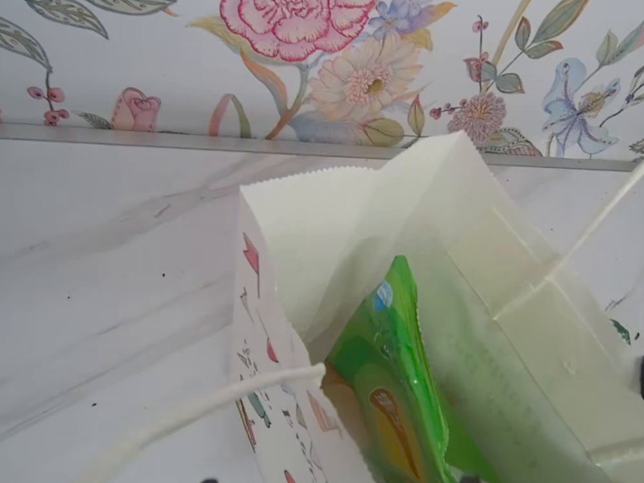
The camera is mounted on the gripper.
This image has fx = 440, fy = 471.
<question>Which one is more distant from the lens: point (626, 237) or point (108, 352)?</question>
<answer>Point (626, 237), it's more distant.</answer>
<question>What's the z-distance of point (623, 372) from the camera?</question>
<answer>The depth is 17.3 centimeters.</answer>
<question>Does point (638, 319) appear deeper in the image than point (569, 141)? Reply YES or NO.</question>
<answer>NO</answer>
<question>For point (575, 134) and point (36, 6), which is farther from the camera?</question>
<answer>Probably point (575, 134).</answer>
